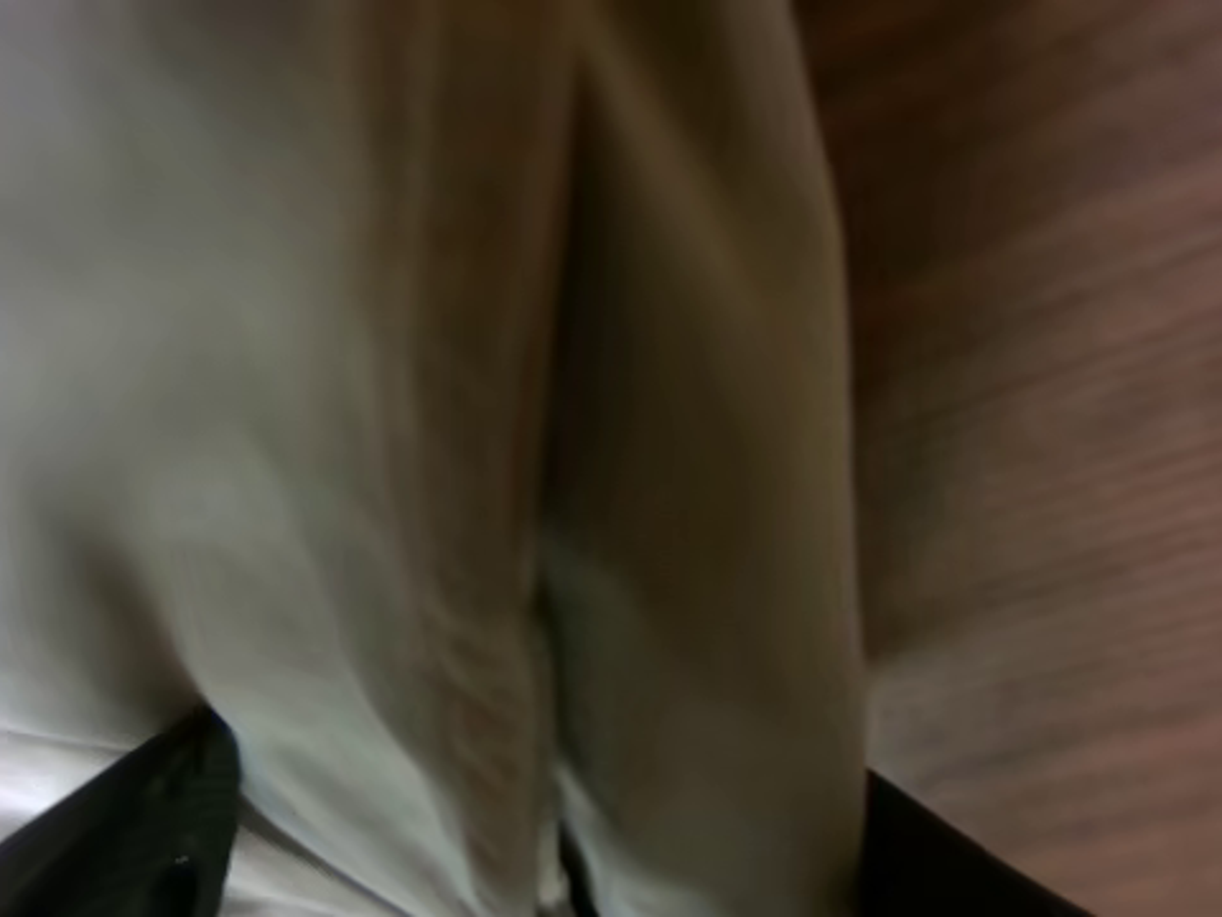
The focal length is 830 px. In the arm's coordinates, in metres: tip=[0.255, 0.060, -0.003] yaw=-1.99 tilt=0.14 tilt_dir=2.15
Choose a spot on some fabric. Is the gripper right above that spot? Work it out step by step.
Fabric: at (268, 370)
Spot straight below the gripper: (487, 758)
Gap right in the picture ~ -0.020 m
Gap up in the picture ~ 0.047 m
Picture right, in the arm's axes = (cos(yaw), sin(yaw)) = (cos(-1.99), sin(-1.99)) = (-0.407, -0.913)
Picture up, in the arm's axes = (-sin(yaw), cos(yaw)) = (0.913, -0.407)
Move = gap right * picture right + gap up * picture up = -0.020 * (-0.407, -0.913) + 0.047 * (0.913, -0.407) = (0.051, -0.001) m
New position = tip + move = (0.255, 0.060) + (0.051, -0.001) = (0.306, 0.059) m
Distance to move = sqrt(0.051**2 + (-0.001)**2) = 0.051 m
Lined up (within 0.02 m)? 0.051 >= 0.02, so no
